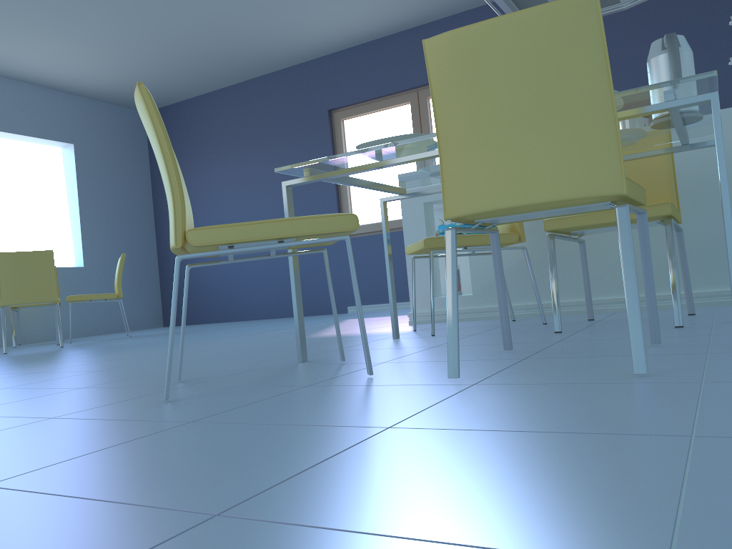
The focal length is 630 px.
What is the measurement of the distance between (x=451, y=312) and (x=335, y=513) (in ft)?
2.53

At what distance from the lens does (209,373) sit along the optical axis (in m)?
1.86

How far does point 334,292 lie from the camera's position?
6.14 meters

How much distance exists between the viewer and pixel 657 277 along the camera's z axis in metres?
2.72

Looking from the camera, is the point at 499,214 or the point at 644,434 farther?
the point at 499,214

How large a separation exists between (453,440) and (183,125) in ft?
22.6

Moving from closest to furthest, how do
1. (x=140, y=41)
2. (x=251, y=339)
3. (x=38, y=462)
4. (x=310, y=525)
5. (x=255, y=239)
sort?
(x=310, y=525) → (x=38, y=462) → (x=255, y=239) → (x=251, y=339) → (x=140, y=41)

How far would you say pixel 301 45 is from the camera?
5.83 metres

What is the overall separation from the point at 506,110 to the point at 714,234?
1802 mm

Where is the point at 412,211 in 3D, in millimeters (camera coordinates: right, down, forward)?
(243, -324, 3286)

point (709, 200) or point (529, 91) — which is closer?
point (529, 91)

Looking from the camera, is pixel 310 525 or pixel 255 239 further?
pixel 255 239

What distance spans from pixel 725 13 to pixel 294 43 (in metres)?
3.45

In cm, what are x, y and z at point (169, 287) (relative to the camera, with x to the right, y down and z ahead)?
(-225, 15, 724)

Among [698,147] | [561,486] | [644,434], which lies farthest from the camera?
[698,147]

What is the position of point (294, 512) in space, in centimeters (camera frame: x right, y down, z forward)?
(-7, 22, 59)

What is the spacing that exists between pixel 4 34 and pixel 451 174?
511 centimetres

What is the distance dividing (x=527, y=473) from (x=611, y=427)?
0.70 feet

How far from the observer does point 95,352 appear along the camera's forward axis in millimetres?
3532

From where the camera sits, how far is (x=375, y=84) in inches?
231

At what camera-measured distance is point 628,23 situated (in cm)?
479

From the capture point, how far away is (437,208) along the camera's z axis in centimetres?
356

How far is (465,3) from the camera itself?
5281 mm
